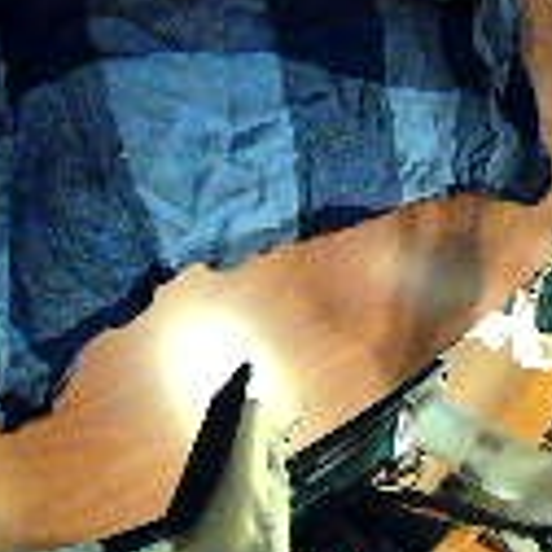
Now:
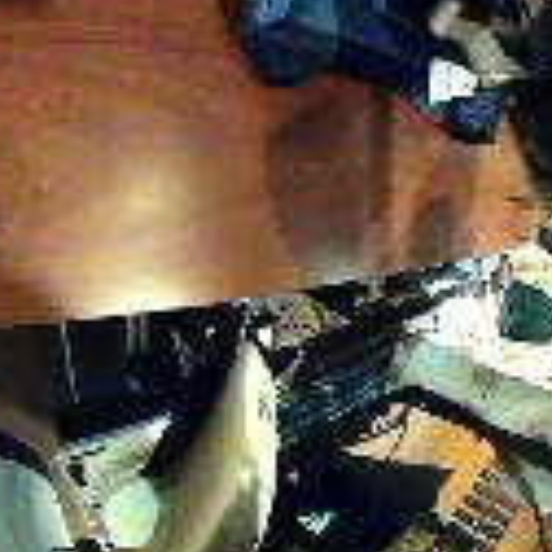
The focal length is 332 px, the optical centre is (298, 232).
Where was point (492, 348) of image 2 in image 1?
[531, 345]
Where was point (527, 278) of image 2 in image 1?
out of view
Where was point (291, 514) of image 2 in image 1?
out of view
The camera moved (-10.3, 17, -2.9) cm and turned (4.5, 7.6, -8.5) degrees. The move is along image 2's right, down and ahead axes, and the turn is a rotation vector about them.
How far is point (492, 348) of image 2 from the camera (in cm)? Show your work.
Same point in image 1: (531, 345)
Lens distortion: too large to triangulate
Depth ≈ 115.5 cm
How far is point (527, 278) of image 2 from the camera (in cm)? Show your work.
Same point in image 1: out of view, so can't triangulate
Depth ≈ 118.1 cm
